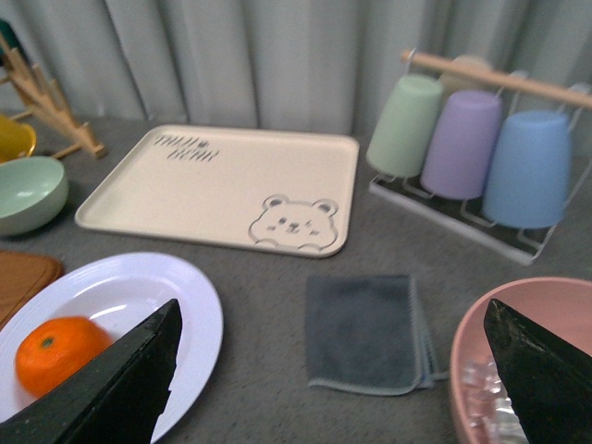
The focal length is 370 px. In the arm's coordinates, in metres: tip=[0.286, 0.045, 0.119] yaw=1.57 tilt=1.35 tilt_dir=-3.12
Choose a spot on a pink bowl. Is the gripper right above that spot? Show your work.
Pink bowl: at (563, 311)
Going straight down, the gripper lands: below the image
Offset right in the image: about 0.200 m
Offset up in the image: about 0.119 m
Image right, in the arm's axes = (cos(yaw), sin(yaw)) = (cos(1.57), sin(1.57)) = (0.001, 1.000)
Image up, in the arm's axes = (-sin(yaw), cos(yaw)) = (-1.000, 0.001)
Move = offset right * image right + offset up * image up = 0.200 * (0.001, 1.000) + 0.119 * (-1.000, 0.001) = (-0.119, 0.200) m
Goal = tip + move = (0.286, 0.045) + (-0.119, 0.200) = (0.167, 0.245) m
Distance to move = sqrt((-0.119)^2 + 0.200^2) = 0.233 m
Lined up (within 0.02 m)? 0.233 >= 0.02, so no
